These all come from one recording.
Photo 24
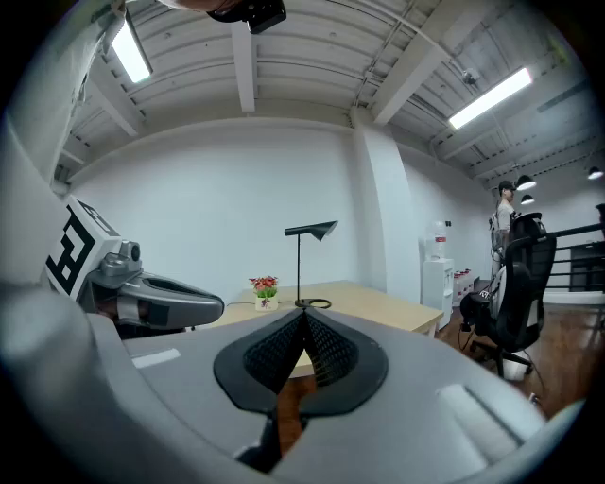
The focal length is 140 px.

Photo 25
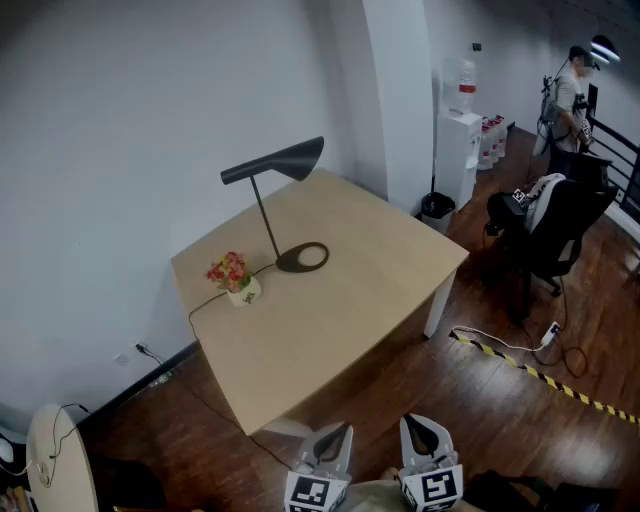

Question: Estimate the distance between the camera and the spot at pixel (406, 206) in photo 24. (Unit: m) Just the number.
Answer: 1.36

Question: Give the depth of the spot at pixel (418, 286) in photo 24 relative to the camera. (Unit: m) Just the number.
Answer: 1.27

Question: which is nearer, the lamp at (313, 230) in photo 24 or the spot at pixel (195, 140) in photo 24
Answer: lamp at (313, 230) in photo 24

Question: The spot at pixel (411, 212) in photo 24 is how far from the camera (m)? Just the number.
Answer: 1.37

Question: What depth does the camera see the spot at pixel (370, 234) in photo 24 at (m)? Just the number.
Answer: 1.44

